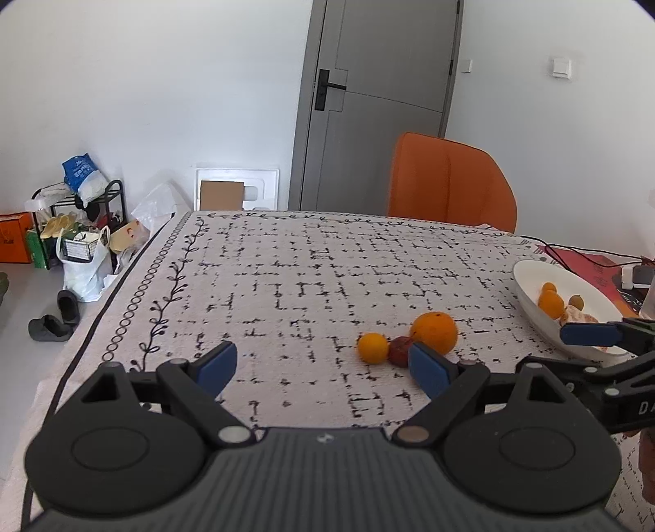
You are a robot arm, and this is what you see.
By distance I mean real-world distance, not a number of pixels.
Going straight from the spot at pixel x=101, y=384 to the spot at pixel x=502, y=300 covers 15.7 in.
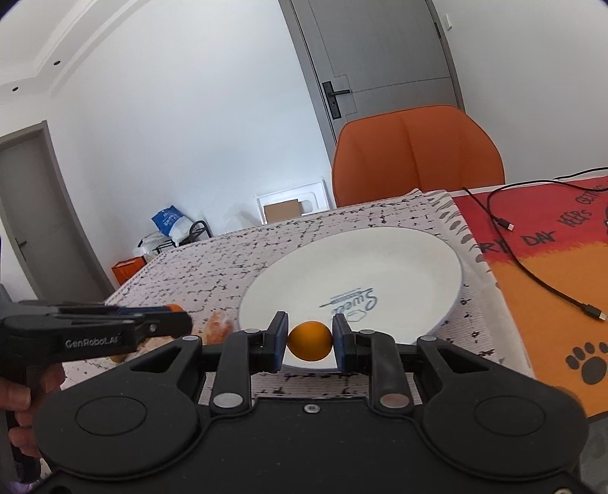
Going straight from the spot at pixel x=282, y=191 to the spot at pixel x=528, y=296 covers 67.6 in.
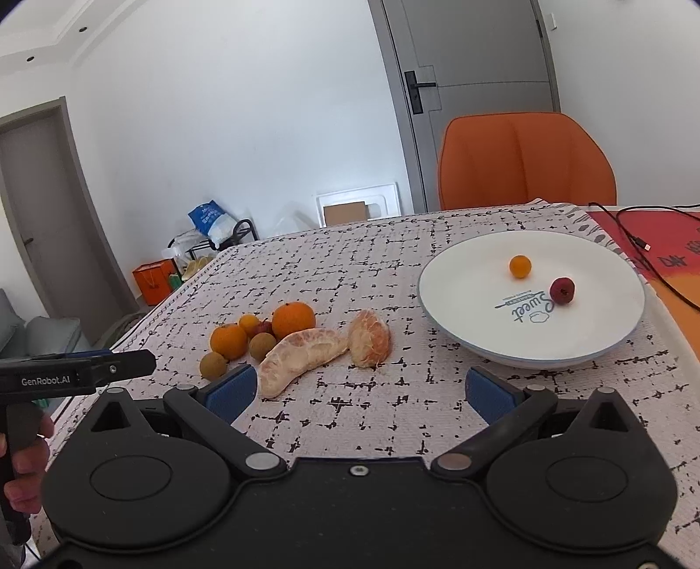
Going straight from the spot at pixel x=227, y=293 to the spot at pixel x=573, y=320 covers 17.0 in.
